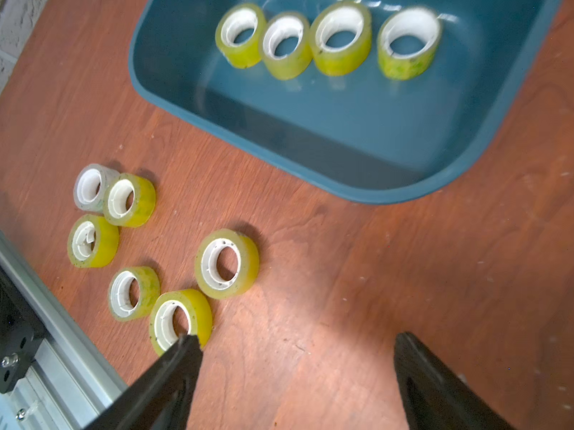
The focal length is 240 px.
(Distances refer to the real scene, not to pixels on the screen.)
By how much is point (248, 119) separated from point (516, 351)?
0.24 meters

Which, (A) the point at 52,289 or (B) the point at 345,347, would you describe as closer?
(B) the point at 345,347

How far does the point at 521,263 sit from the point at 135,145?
341 millimetres

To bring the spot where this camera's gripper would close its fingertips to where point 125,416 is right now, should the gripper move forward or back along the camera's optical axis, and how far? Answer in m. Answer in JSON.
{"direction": "back", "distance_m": 0.035}

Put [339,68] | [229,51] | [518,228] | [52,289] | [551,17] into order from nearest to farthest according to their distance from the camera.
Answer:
[551,17] < [518,228] < [339,68] < [229,51] < [52,289]

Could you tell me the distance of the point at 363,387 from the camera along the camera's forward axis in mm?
153

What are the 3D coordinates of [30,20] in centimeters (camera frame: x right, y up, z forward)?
(-39.6, 28.1, 39.5)

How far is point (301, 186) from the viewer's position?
0.19 meters

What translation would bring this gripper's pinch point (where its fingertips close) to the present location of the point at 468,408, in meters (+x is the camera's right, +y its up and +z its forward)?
(0.042, 0.002, -0.034)

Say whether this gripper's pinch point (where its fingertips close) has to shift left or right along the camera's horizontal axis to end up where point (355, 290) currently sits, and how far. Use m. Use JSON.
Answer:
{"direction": "right", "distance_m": 0.041}

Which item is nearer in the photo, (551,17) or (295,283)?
(551,17)

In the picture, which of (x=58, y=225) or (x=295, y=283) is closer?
(x=295, y=283)

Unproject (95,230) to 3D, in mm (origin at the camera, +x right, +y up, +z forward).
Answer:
(-182, -14, 242)

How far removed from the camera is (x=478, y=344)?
0.13 metres

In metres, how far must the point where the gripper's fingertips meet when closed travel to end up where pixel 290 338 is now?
0.09

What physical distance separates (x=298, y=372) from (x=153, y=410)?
0.12 m

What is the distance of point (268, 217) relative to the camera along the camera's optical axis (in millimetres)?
196

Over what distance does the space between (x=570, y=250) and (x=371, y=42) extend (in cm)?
18.0

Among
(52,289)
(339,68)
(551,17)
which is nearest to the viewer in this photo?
(551,17)

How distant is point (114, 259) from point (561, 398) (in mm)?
345

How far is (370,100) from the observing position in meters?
0.18

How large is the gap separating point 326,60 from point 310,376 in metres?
0.21

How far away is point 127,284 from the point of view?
231 mm

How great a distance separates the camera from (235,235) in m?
0.19

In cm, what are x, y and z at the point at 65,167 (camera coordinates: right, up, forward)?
(-26.6, 5.3, 30.8)

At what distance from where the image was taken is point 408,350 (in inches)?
3.57

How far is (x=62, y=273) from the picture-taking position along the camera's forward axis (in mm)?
277
